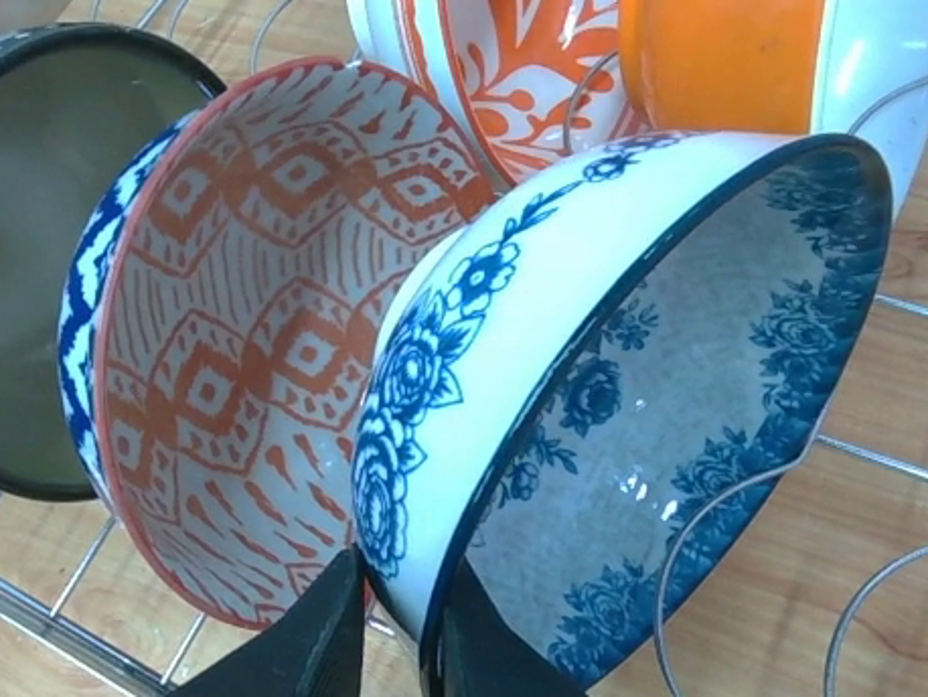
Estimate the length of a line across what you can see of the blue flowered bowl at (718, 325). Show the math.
Real size ≈ 8.3 cm
Edges: (395, 620), (790, 140)
Size in pixels = √((790 − 395)² + (620 − 140)²) = 622 px
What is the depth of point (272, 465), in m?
0.217
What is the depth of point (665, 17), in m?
0.181
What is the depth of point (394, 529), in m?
0.120
